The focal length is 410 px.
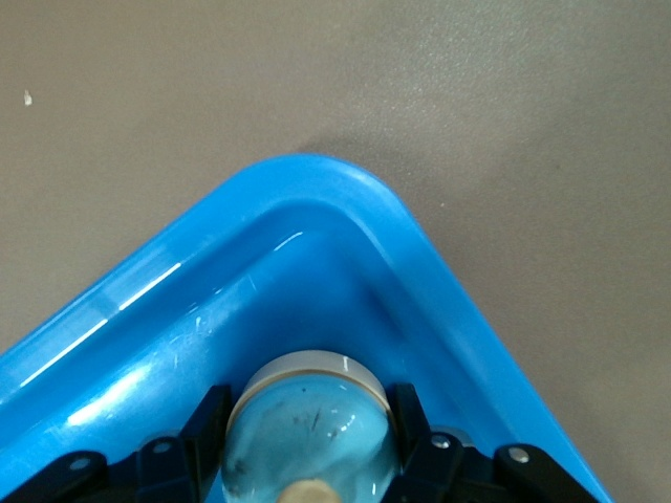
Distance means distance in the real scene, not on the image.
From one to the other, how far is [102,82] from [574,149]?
0.561ft

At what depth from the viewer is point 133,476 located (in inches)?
4.14

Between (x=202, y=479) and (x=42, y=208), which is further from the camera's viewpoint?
(x=42, y=208)

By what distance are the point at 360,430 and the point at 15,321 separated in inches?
5.58

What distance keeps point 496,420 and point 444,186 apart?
0.267 feet

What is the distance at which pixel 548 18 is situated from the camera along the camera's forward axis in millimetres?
138

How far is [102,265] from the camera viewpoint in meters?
0.154

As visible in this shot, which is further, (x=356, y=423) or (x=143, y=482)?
(x=356, y=423)

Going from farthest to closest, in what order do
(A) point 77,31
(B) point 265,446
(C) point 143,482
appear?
(A) point 77,31
(B) point 265,446
(C) point 143,482

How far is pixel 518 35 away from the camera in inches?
5.47

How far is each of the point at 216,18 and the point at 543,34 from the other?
11.4 centimetres

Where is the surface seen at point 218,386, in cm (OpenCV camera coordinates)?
(-4.5, 5.0, 15.3)

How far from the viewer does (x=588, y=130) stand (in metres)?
0.143

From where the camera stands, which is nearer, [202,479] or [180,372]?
[202,479]

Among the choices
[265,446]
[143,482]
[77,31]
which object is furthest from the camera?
[77,31]

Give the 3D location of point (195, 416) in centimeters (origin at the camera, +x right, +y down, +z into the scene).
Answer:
(-4.6, 5.3, 13.0)

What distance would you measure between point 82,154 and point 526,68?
16.3 centimetres

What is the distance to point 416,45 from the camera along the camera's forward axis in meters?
0.140

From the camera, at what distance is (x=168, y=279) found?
12.2cm

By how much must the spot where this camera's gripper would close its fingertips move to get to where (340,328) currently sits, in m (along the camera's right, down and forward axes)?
(0.012, -0.032, -0.013)

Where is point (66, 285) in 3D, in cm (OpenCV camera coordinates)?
(-10.5, 1.3, 15.6)

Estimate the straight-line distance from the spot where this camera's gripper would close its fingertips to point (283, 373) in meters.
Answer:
0.037

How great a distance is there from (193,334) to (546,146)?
0.146 meters

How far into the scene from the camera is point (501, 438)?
5.36 inches

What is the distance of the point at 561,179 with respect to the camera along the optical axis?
0.478ft

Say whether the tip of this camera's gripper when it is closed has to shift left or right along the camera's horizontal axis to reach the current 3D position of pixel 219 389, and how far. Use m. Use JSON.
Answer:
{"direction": "left", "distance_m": 0.033}
